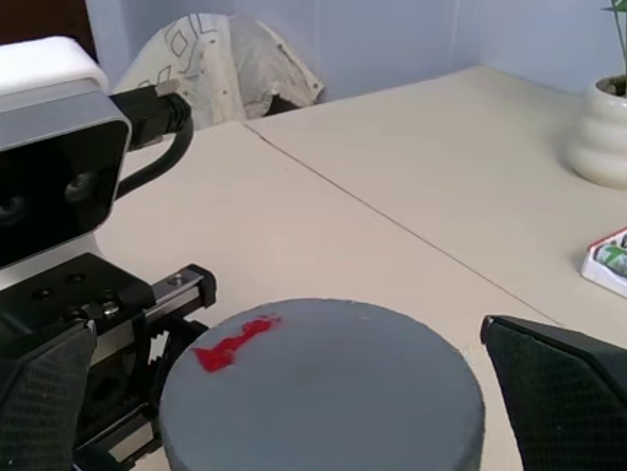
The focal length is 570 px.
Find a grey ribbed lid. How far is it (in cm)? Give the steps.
Location: (322, 396)
Edges: (162, 428), (482, 428)
Size in the image = 482 - 162 = 320 px
Physical size ~ 4.7 cm
Distance = focal length * physical size / size in the image = 570 * 4.7 / 320 = 8.4 cm
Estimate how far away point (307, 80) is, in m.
1.163
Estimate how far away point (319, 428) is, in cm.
8.0
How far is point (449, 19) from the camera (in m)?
0.849
